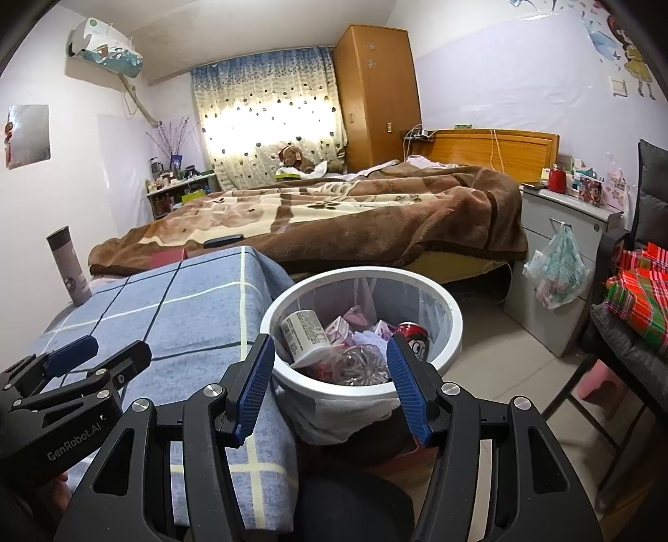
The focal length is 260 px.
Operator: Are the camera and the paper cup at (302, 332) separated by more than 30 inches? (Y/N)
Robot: N.
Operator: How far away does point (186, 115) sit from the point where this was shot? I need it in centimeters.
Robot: Point (186, 115) sits about 201.6 centimeters away.
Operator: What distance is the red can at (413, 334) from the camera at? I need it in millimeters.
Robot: Around 314 millimeters.
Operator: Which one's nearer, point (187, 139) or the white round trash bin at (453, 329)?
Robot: The white round trash bin at (453, 329) is closer to the camera.
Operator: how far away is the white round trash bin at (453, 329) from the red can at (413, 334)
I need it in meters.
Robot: About 0.077 meters.
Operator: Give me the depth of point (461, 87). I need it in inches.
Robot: I'd say 48.6 inches.
